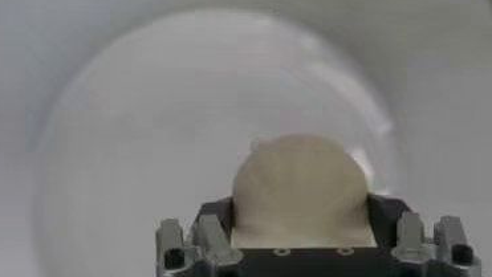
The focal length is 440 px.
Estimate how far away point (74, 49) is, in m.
0.366
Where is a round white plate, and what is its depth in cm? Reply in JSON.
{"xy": [216, 80], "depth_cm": 38.5}
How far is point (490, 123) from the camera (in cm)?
45.6
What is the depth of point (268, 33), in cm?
38.4
